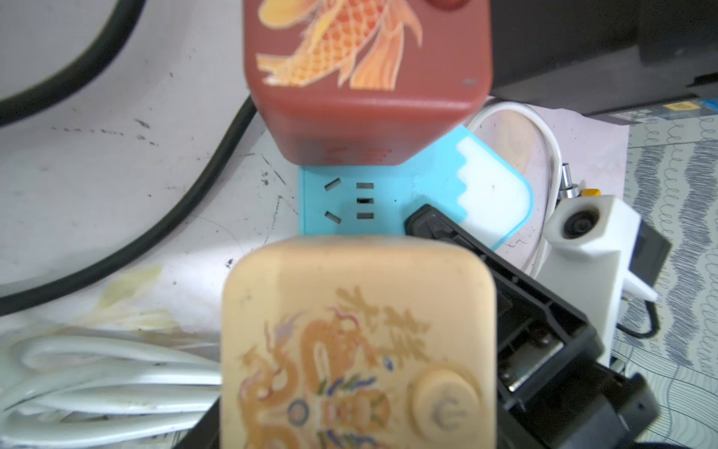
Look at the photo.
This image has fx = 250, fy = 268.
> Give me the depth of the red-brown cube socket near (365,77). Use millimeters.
52 millimeters.
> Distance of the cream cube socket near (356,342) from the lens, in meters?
0.051 meters.
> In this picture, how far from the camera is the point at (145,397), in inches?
3.9 inches.
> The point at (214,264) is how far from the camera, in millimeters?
137 millimeters.
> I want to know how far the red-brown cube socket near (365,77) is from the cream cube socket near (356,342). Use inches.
2.0 inches.
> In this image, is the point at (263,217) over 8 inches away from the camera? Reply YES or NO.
NO.
